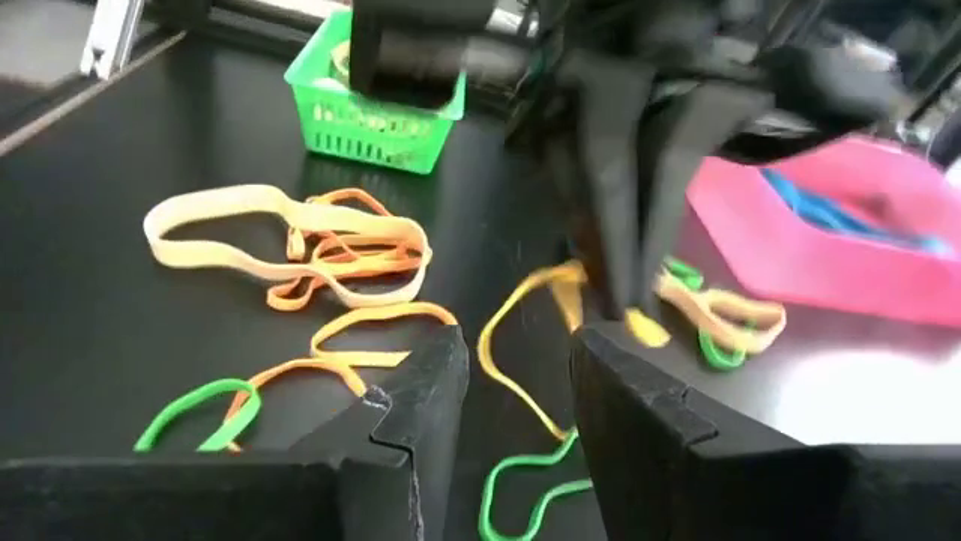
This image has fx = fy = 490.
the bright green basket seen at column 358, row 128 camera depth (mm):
326
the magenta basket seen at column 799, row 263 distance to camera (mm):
327
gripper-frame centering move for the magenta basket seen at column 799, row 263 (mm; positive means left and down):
[-205, +57]
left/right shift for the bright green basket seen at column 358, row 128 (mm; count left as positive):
+91
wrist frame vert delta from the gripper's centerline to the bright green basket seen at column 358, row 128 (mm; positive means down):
-27
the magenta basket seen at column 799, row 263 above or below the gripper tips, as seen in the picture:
above
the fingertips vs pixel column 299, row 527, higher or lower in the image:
higher
